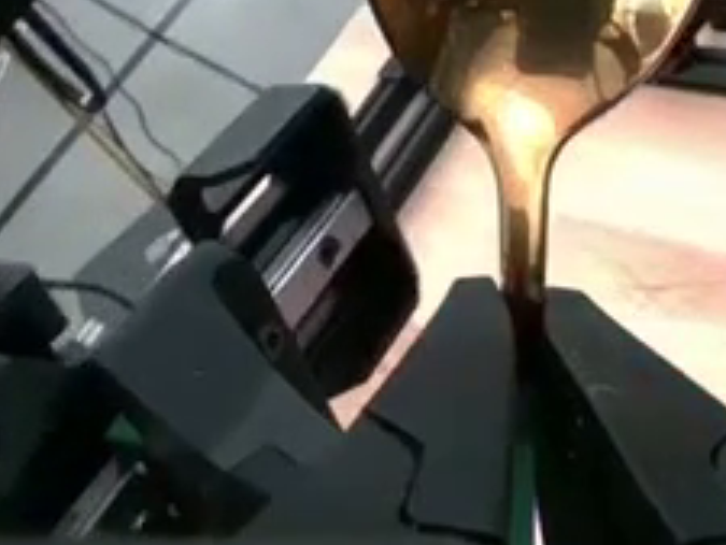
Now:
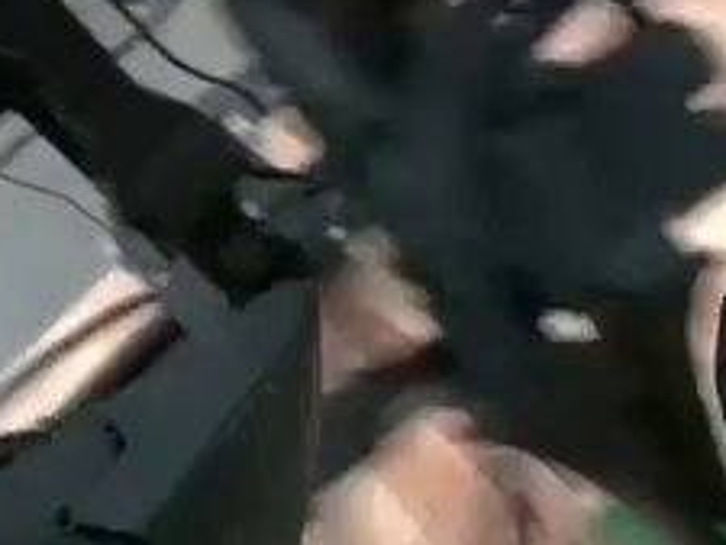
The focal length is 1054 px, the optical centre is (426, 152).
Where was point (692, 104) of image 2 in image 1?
moved
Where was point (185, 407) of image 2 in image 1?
on the gripper
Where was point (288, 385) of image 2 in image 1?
on the gripper
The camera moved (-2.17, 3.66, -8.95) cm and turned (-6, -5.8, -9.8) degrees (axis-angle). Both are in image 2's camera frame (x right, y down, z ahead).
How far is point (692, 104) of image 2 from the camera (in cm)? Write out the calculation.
Same point in image 1: it moved, so can't triangulate
Estimated depth ~ 22.3 cm
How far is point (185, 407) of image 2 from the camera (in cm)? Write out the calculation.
Same point in image 1: it moves with the camera, so can't triangulate
Estimated depth ~ 7.5 cm
